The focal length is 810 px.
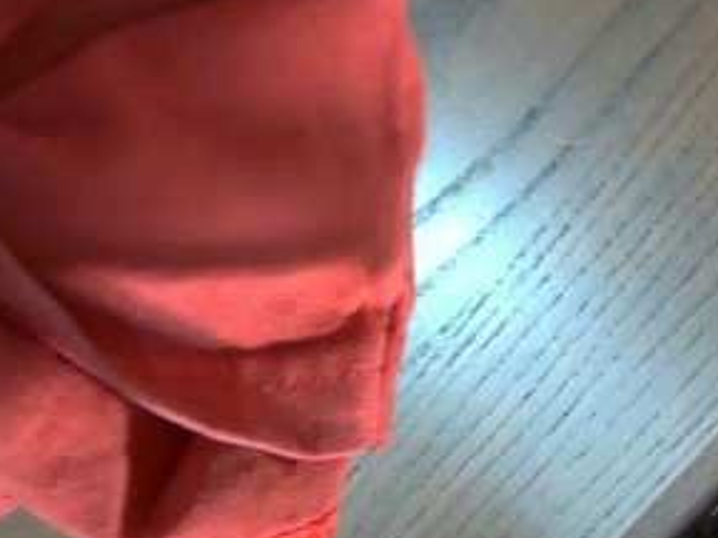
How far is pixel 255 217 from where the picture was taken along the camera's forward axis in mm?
113

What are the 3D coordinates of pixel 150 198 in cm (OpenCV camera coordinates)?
(-2.8, -1.0, 10.8)

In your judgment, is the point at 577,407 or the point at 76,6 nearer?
the point at 76,6

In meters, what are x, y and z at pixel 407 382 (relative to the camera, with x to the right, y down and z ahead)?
(0.009, 0.023, 0.163)

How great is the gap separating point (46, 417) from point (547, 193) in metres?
0.099

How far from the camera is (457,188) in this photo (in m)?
0.150

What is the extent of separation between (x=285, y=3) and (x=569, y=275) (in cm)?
8.6

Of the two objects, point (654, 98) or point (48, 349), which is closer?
point (48, 349)

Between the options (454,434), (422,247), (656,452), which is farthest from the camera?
(656,452)

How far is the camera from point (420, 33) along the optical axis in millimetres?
135

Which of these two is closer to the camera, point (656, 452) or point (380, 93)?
point (380, 93)

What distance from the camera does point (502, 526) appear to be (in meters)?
0.190

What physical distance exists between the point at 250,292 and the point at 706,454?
5.61 inches

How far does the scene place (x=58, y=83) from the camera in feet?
0.347

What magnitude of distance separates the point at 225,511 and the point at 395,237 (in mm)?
48

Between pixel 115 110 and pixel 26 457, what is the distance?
5.0cm

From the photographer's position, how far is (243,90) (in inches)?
4.35

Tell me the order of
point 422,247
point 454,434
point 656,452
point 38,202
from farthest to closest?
1. point 656,452
2. point 454,434
3. point 422,247
4. point 38,202

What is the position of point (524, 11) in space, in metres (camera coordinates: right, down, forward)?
(0.028, -0.044, 0.141)

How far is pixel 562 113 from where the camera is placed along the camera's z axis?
0.151 metres

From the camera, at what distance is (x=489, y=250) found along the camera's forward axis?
0.517 feet

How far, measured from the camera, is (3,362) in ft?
0.349

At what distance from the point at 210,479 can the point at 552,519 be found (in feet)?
0.345
